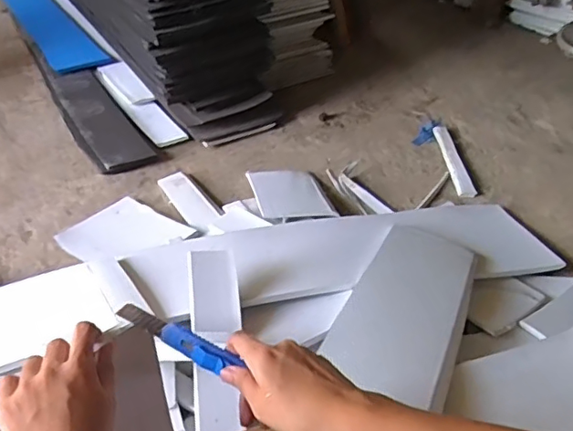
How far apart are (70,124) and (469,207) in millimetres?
988

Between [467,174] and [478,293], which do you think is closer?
[478,293]

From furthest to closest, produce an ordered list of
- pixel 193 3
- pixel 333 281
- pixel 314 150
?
pixel 314 150 > pixel 193 3 > pixel 333 281

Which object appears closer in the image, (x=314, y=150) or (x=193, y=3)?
(x=193, y=3)

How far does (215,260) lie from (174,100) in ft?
1.879

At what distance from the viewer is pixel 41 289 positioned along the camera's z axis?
89.1 cm

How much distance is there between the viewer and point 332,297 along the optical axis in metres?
0.836

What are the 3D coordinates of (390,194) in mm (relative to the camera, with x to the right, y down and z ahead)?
(228, -45, 1202)

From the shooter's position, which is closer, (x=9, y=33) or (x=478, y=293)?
(x=478, y=293)

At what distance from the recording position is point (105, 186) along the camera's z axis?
122.8 cm

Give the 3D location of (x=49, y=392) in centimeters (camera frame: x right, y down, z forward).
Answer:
(-16.7, 12.4, 38.5)

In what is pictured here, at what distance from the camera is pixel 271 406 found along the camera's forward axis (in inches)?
14.87

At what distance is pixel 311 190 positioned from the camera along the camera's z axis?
3.886 feet

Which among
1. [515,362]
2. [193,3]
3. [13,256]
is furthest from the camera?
[193,3]

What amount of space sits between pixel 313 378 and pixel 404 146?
1.040 metres

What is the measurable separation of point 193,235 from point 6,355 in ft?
1.247

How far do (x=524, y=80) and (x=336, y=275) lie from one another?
1.063 m

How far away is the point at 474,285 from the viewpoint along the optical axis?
0.921 m

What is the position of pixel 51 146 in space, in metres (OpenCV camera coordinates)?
(-0.575, -0.168, 1.337)

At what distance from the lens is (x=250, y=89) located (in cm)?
134.8

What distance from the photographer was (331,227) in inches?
41.44

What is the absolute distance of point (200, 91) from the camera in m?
1.282

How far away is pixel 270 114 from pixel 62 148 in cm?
51.5
